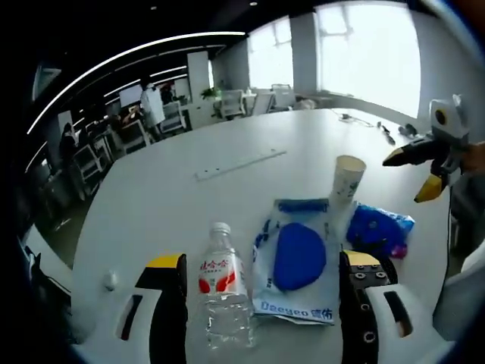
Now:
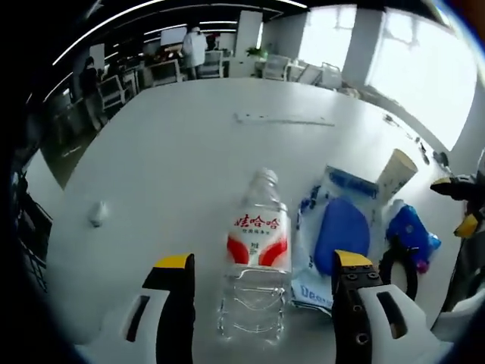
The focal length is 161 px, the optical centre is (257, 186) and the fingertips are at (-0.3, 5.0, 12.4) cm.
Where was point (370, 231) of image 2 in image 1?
[325, 243]
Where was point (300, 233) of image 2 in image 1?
[256, 263]
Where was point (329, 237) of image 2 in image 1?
[284, 260]
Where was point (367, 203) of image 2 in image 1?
[319, 219]
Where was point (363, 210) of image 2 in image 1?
[314, 226]
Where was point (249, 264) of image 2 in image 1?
[210, 293]
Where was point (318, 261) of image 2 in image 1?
[278, 281]
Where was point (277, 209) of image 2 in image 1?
[228, 253]
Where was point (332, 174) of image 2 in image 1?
[281, 204]
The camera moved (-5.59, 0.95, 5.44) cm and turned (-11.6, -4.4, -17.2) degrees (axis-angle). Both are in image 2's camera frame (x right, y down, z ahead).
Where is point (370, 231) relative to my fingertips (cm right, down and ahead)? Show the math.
Match in image 1: (325, 243)
Lens distortion: too large to triangulate
Depth ≈ 17.7 cm
Right of the camera ≈ 15.7 cm
Down from the camera ≈ 6.3 cm
Offset = (right, down, depth) - fingertips = (15.7, 6.3, 17.7) - (-0.3, 5.0, 12.4) = (16.0, 1.3, 5.3) cm
Is that point where the fingertips would close? no
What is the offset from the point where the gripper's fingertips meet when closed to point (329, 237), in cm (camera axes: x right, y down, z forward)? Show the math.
Match in image 1: (284, 260)
Lens distortion: too large to triangulate
Depth ≈ 16.6 cm
Right of the camera ≈ 8.2 cm
Down from the camera ≈ 5.9 cm
Offset = (right, down, depth) - fingertips = (8.2, 5.9, 16.6) - (-0.3, 5.0, 12.4) = (8.5, 0.9, 4.2) cm
Is that point where the fingertips would close? no
